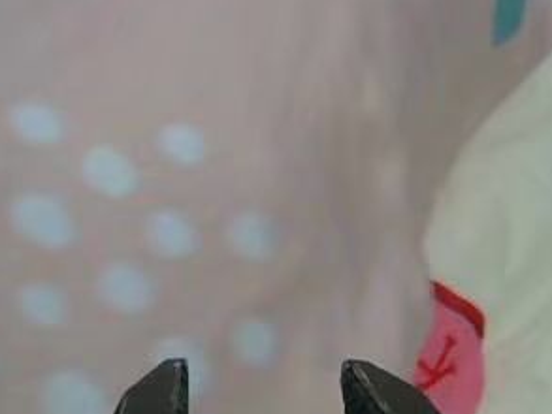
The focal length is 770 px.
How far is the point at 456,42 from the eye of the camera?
0.342 meters

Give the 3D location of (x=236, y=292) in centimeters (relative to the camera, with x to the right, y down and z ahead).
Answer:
(-1.1, 2.4, 21.1)

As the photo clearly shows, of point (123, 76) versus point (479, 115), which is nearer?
point (123, 76)

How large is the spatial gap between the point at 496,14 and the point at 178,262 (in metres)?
0.234

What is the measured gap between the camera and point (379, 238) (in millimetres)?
255

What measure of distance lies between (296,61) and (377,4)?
0.055 metres

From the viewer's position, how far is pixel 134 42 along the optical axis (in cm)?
22.4

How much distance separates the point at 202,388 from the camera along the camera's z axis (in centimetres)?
20.1

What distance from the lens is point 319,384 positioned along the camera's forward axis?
0.736 ft

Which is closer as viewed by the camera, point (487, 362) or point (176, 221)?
point (176, 221)

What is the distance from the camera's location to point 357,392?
10.5cm

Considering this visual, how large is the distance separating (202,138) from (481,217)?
20.9 centimetres

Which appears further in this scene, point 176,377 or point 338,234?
point 338,234

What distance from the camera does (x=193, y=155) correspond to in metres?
0.214

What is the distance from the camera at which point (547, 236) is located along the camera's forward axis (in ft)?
1.277

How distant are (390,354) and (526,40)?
0.229 m

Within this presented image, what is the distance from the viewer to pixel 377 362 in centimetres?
24.1

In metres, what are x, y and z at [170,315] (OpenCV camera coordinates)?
(-0.028, 0.029, 0.200)

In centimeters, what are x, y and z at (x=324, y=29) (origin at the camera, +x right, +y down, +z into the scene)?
(1.6, -5.8, 25.9)

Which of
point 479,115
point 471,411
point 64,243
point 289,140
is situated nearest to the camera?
point 64,243

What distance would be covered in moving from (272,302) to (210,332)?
2.3 centimetres

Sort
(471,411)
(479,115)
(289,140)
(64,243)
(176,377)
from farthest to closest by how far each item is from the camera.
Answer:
(479,115) → (471,411) → (289,140) → (64,243) → (176,377)

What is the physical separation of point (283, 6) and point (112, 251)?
104mm
